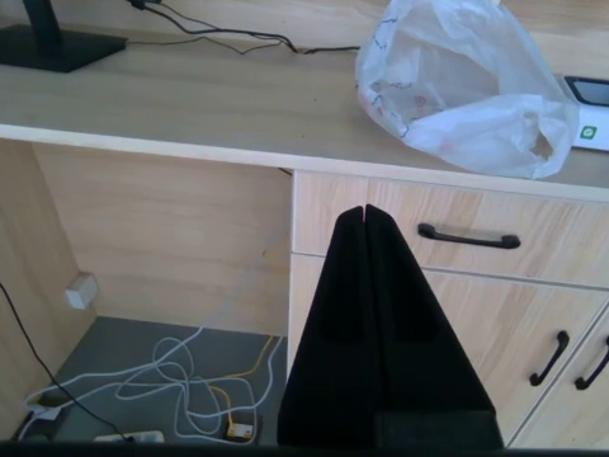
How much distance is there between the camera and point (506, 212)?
20.27 inches

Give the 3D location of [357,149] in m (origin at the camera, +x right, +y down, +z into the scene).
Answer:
(0.068, -0.098, 0.515)

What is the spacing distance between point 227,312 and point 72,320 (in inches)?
19.79

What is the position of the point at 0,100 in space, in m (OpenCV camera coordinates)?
(-0.386, -0.163, 0.559)

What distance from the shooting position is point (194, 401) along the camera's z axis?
131.5 centimetres

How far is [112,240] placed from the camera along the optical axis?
1.334 meters

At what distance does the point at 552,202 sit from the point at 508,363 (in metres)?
0.319

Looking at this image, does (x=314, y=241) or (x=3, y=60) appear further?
(x=3, y=60)

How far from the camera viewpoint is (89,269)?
56.24 inches

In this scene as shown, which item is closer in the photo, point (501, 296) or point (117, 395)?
point (501, 296)

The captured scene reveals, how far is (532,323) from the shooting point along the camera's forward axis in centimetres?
61.1

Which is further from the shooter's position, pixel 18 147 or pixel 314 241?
pixel 18 147

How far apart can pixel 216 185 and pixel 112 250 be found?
465mm

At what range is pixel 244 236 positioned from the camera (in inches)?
49.45

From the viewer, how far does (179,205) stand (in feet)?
3.976

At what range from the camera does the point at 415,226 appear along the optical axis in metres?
0.549

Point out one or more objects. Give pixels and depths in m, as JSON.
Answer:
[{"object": "black handle", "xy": [470, 240], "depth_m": 0.532}]

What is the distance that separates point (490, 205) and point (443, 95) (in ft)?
0.781
